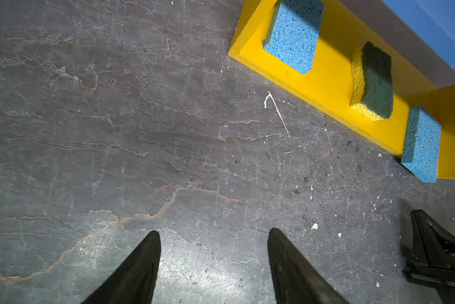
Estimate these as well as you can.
axial distance tip to the scourer at x=371, y=101 - 0.21 meters.
alignment offset from the gripper axis to the scourer at x=371, y=101 - Right 0.25 meters / up 0.02 meters.
claw tip to the blue sponge at x=290, y=42 distance - 0.26 meters.
